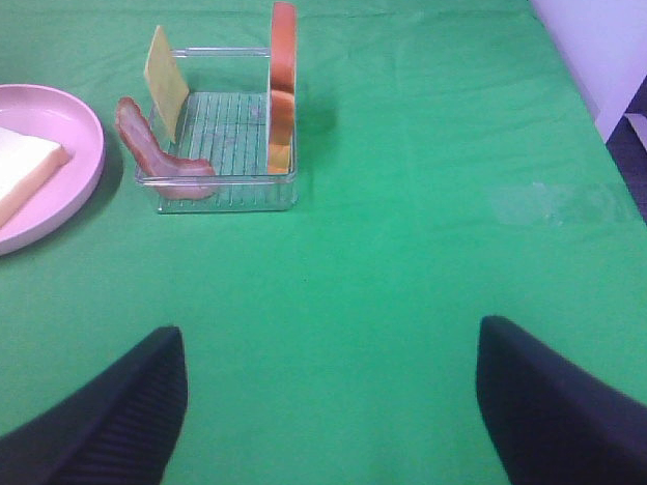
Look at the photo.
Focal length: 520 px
Operator: what is distance between the surface at (393, 149) and the surface at (392, 136)
[m] No need to be exact.
Robot: roughly 0.02 metres
Operator: Estimate how far from the lens the surface at (393, 149) is. [m] No need to be exact.
Robot: It's roughly 0.51 metres from the lens.
Operator: How far is the surface at (611, 407) from me, looking through this camera in m? No need to be exact.
Robot: 0.08 metres or so.
Operator: How much distance lies between the surface at (444, 88) and the surface at (404, 397), point to point in m? No need to be exact.
Robot: Roughly 0.36 metres.
